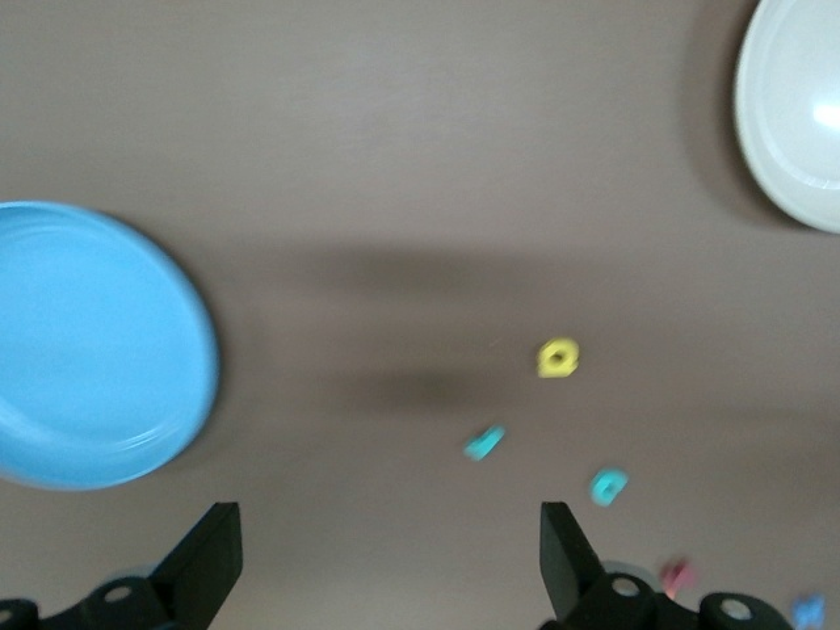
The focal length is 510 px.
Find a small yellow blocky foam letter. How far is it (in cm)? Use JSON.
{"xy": [558, 358], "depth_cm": 37.8}
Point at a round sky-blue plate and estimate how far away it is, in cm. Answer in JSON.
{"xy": [92, 344], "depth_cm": 35.2}
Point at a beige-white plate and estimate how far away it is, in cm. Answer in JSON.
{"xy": [794, 110], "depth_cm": 32.6}
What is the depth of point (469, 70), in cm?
31.9
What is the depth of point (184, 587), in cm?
11.5
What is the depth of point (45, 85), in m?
0.310
